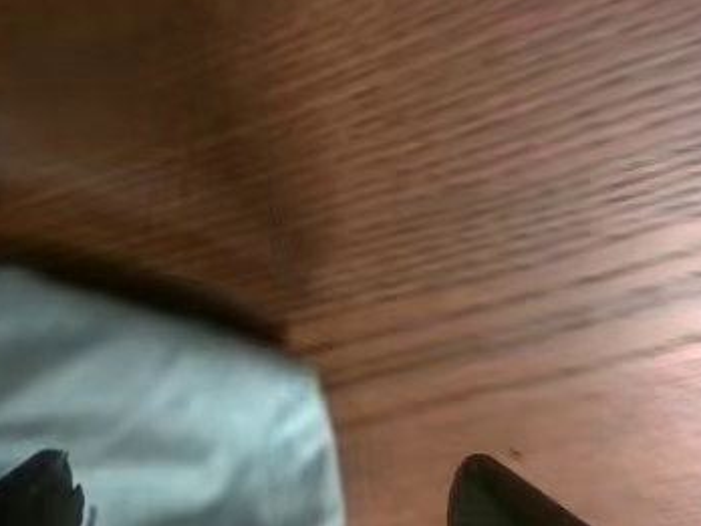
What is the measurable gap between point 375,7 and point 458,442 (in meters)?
0.089

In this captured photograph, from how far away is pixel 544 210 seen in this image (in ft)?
0.392

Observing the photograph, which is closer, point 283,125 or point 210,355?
point 283,125

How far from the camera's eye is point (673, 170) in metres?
0.116

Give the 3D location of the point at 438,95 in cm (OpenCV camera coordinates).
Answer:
(1.4, -2.8, 11.2)

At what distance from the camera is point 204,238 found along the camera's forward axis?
0.410 feet

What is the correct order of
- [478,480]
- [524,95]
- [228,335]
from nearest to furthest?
[478,480] → [524,95] → [228,335]

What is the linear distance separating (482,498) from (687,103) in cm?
7.1

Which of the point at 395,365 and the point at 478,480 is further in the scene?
the point at 395,365

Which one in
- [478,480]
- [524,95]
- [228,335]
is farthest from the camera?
[228,335]

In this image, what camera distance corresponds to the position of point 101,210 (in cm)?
12.3

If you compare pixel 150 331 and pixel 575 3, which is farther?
pixel 150 331

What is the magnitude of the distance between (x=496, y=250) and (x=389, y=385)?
0.118 ft

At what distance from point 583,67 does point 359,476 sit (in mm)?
95

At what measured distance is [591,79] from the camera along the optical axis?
0.110m

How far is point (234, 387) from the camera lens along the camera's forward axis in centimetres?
14.0

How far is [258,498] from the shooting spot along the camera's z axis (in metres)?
0.154

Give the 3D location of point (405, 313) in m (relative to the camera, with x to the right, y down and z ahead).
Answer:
(0.010, 0.010, 0.130)

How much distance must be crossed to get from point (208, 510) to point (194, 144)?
91mm

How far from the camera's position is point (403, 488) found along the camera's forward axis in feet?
0.490

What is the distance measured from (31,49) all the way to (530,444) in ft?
0.410

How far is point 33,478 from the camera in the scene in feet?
0.255

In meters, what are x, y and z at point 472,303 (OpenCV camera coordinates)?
(0.023, 0.008, 0.128)
